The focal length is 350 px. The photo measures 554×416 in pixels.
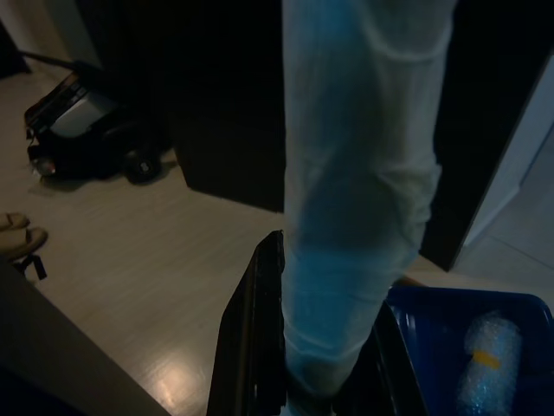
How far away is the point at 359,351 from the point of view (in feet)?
0.212

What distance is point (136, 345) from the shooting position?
36.12 inches

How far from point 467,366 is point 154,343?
731 millimetres

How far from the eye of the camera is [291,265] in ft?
0.192

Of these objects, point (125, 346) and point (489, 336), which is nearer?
point (489, 336)

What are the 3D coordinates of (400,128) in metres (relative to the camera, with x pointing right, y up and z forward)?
(0.017, 0.011, 0.048)

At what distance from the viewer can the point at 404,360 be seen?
6.6 centimetres

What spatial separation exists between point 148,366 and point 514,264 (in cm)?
102.0

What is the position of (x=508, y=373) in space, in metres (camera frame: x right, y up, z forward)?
(0.347, -0.254, 0.523)

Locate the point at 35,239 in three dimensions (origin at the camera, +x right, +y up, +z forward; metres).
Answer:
(-0.846, -0.119, 1.213)

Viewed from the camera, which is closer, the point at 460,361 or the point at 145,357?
the point at 460,361

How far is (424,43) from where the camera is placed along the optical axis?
45mm

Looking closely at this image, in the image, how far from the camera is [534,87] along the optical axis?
631mm

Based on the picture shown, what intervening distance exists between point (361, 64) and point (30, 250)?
144.2cm

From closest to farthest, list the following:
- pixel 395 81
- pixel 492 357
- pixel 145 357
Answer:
pixel 395 81 < pixel 492 357 < pixel 145 357

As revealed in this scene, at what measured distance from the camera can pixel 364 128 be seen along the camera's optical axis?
49 mm

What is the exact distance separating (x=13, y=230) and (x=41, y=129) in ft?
1.334

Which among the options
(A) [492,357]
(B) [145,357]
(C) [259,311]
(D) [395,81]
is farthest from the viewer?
(B) [145,357]

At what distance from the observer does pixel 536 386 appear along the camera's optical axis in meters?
0.511

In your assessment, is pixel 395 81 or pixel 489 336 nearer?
pixel 395 81

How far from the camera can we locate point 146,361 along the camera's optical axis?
0.885 meters

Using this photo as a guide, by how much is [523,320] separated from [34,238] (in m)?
1.412

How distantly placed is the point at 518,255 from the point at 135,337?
1089mm
